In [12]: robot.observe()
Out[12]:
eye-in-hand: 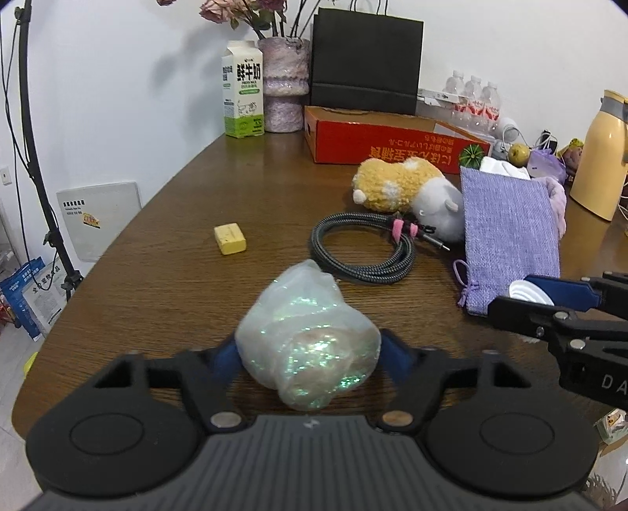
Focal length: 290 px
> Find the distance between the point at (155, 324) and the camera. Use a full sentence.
The point at (155, 324) is at a depth of 0.174 m.
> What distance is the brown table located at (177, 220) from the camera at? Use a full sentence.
From the look of it, the brown table located at (177, 220) is 0.290 m from the camera.
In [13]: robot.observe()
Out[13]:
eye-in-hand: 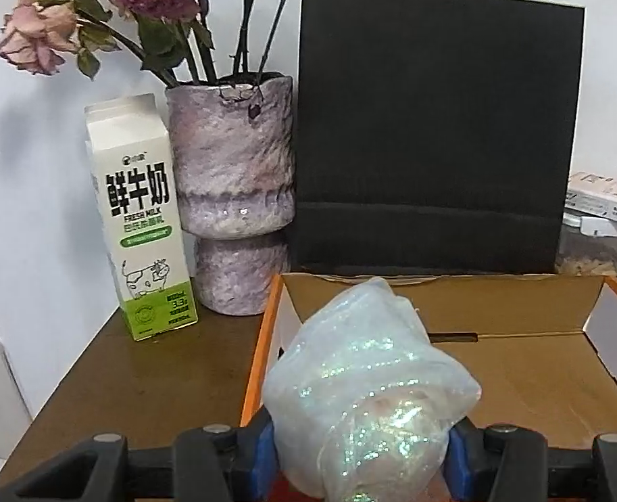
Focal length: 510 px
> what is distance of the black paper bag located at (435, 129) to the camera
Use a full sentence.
The black paper bag located at (435, 129) has a depth from the camera of 0.432 m.
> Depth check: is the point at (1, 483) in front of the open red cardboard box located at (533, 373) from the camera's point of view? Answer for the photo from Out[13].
Yes.
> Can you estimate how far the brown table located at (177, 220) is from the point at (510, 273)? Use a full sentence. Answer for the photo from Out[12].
Going straight from the point at (510, 273) to the brown table located at (177, 220) covers 0.323 m.
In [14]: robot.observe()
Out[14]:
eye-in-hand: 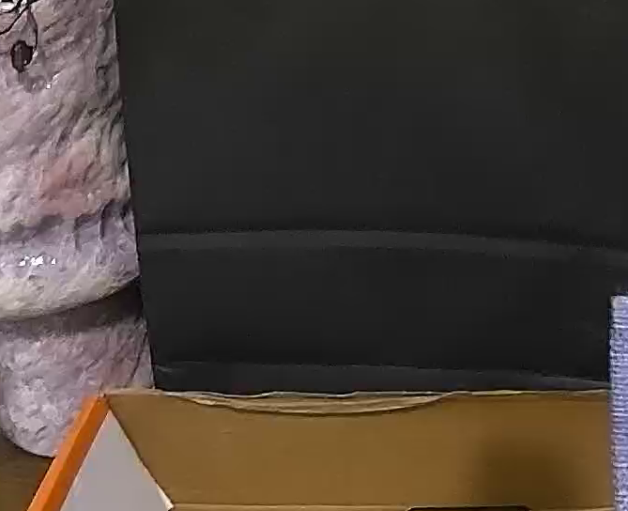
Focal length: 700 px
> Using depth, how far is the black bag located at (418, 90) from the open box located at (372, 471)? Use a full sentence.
The distance of the black bag located at (418, 90) from the open box located at (372, 471) is about 0.162 m.
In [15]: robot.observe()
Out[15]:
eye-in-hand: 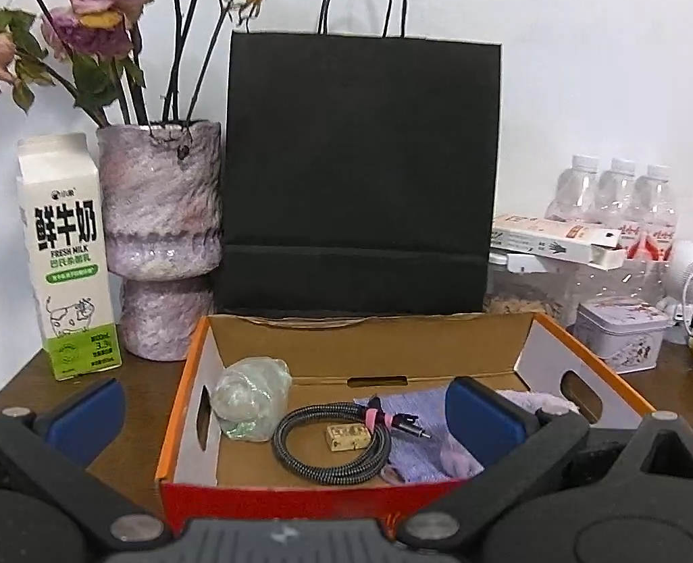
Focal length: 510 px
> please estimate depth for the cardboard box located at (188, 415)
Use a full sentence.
The camera depth at the cardboard box located at (188, 415) is 0.306 m.
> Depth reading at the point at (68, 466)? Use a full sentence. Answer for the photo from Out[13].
Along the camera's viewing axis, the point at (68, 466) is 0.087 m out.
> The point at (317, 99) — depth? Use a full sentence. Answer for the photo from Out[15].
The camera depth at the point at (317, 99) is 0.432 m.
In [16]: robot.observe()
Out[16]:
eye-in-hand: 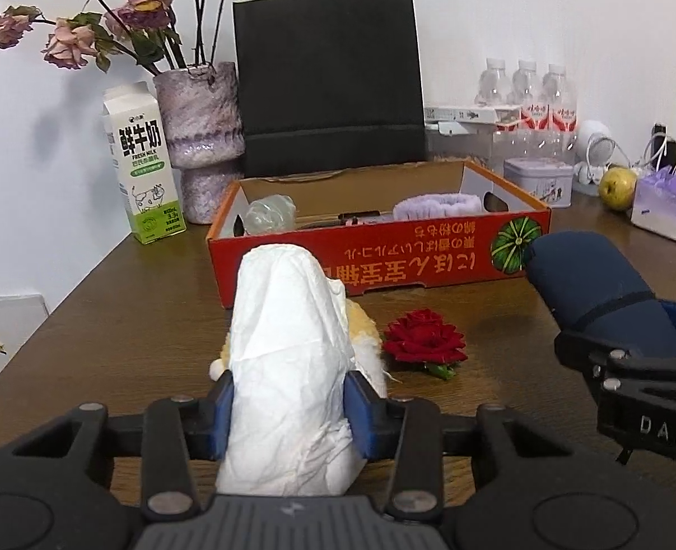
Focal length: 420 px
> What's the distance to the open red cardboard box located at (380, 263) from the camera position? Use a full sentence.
In camera coordinates, the open red cardboard box located at (380, 263) has a depth of 0.374 m.
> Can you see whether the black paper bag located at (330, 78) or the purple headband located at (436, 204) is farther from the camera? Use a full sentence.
Between the black paper bag located at (330, 78) and the purple headband located at (436, 204), the more distant from the lens is the black paper bag.
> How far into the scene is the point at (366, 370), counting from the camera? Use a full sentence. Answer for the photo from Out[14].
Looking through the camera, the point at (366, 370) is about 0.310 m away.
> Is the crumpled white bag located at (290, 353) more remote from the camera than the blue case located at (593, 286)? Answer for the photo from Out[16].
No.
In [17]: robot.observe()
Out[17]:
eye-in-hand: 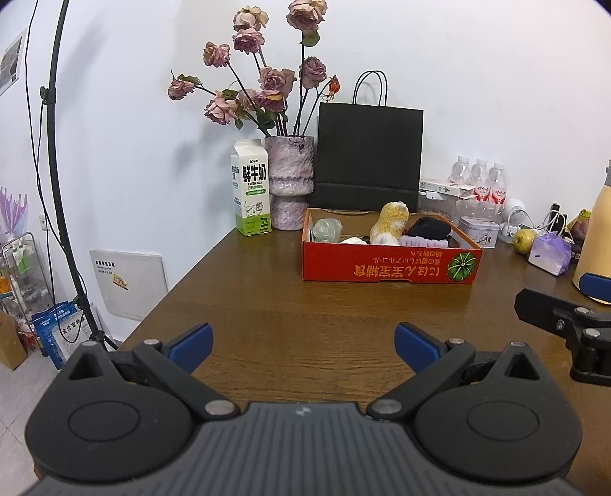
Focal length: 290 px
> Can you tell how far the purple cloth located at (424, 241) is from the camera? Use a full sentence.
The camera's distance to the purple cloth located at (424, 241) comes out to 0.495 m.
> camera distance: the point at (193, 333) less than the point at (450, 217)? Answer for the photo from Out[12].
Yes.
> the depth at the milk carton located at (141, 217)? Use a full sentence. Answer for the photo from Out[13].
The image puts the milk carton located at (141, 217) at a depth of 0.456 m.
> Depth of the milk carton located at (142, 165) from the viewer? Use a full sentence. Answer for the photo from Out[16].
In camera coordinates, the milk carton located at (142, 165) has a depth of 0.526 m.
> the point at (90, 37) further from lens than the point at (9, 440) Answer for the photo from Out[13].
No.
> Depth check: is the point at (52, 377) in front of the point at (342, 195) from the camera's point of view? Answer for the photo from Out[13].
No.
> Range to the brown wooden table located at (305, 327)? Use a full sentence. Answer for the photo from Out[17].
Relative to the camera, the brown wooden table located at (305, 327) sits at a depth of 0.373 m.
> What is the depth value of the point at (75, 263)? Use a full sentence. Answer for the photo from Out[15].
From the look of it, the point at (75, 263) is 0.417 m from the camera.
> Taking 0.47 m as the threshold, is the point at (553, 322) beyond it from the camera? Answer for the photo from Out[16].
No.
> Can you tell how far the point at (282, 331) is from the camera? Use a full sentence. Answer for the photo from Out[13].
The point at (282, 331) sits 0.416 m from the camera.
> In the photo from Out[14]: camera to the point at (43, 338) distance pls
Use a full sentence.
The point at (43, 338) appears at a camera distance of 0.333 m.
